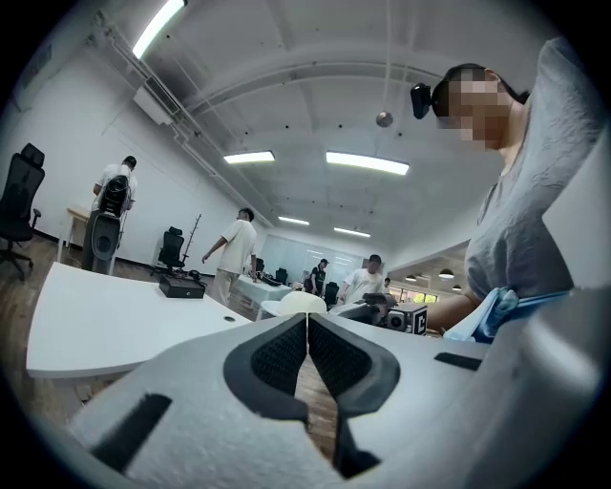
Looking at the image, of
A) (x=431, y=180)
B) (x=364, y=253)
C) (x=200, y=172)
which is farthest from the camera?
(x=364, y=253)

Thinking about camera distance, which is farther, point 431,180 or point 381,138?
point 431,180

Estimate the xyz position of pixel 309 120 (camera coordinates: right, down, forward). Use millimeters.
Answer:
(69, -2091, 2029)

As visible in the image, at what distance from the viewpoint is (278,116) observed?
2.038 metres

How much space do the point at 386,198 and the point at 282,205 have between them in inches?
159.49

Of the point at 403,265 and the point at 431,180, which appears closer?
the point at 431,180

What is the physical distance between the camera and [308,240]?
558.9 centimetres

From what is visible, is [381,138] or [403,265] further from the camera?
[403,265]

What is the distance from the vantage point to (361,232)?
4.323 meters

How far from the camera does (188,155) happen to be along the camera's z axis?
2548 mm

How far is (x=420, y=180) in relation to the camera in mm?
2455

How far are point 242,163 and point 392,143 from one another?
3800 millimetres

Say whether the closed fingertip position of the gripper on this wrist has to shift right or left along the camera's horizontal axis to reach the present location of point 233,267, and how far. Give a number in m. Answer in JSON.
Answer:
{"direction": "left", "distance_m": 0.830}

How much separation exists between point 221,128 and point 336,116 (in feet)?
8.287

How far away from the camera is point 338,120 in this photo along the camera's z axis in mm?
1902

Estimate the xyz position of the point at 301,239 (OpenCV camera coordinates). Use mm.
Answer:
(-180, -154, 5659)

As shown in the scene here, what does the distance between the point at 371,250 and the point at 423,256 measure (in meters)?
2.264

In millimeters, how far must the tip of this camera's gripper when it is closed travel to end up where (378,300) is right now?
235

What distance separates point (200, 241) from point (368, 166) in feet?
13.951

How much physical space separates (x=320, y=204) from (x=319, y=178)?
1482 mm

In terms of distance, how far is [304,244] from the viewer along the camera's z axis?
18.229ft

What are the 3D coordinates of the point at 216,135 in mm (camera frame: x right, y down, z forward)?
(-2128, -2574, 2629)

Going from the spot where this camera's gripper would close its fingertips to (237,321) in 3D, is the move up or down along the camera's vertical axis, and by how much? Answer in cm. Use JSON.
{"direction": "down", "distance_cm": 35.6}

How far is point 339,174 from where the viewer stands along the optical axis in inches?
126.19

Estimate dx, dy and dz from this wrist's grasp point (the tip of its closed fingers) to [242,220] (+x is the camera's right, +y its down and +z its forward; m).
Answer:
(-0.773, -0.330, 1.529)

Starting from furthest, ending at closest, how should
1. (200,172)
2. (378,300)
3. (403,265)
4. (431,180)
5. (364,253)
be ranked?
1. (364,253)
2. (403,265)
3. (200,172)
4. (431,180)
5. (378,300)

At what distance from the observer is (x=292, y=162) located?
10.694ft
